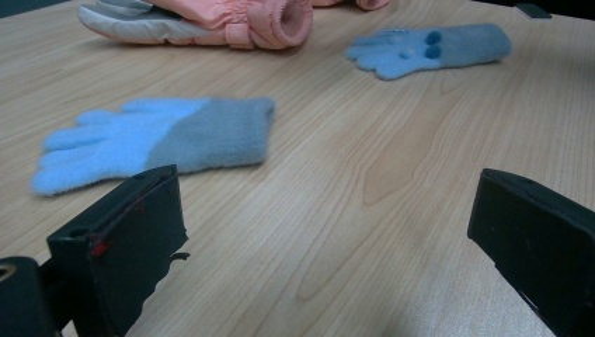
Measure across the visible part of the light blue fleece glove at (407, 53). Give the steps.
True size ≈ 13.4 cm
Opposite edges: (348, 57), (509, 47)
Apparent size = sqrt((509 - 348)^2 + (57 - 47)^2) = 161 px
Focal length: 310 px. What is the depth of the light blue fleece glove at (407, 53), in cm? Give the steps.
Distance = focal length * true size / apparent size = 310 * 13.4 / 161 = 25.8 cm
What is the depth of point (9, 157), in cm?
18.2
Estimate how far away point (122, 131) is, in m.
0.18
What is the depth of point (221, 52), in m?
0.28
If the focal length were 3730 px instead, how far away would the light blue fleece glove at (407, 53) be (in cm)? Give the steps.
Distance = focal length * true size / apparent size = 3730 * 13.4 / 161 = 310.4 cm
